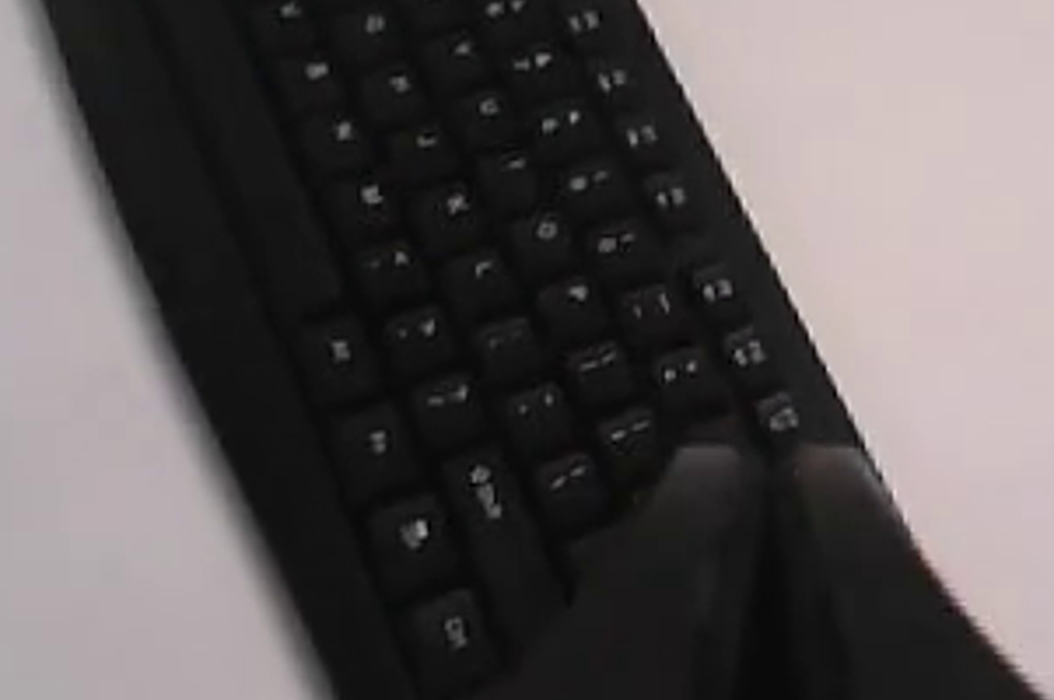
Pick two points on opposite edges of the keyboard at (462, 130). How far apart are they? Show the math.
Physical size ≈ 14.9 cm
Edge pixels: (144, 272), (656, 44)
Size in pixels = √((656 − 144)² + (272 − 44)²) = 560 px
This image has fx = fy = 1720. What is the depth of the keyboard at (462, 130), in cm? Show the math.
Distance = focal length × physical size / size in pixels = 1720 × 14.9 / 560 = 45.8 cm
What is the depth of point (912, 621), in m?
0.090
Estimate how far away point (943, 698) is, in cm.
8.2
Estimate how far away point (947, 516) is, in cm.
46.9
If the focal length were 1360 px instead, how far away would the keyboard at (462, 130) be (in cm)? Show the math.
Distance = focal length × physical size / size in pixels = 1360 × 14.9 / 560 = 36.2 cm
